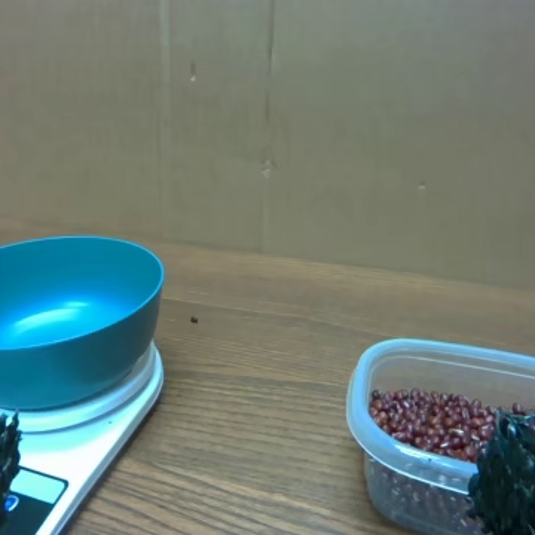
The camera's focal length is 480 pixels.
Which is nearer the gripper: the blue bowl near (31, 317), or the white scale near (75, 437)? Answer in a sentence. It's the white scale that's closer.
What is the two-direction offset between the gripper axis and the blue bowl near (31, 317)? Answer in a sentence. The sideways and vertical offset from the gripper's axis to the blue bowl near (31, 317) is 0.186 m left and 0.133 m down.
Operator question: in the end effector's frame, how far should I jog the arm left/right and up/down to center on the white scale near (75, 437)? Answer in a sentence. Move the gripper 0.118 m left and 0.160 m down.
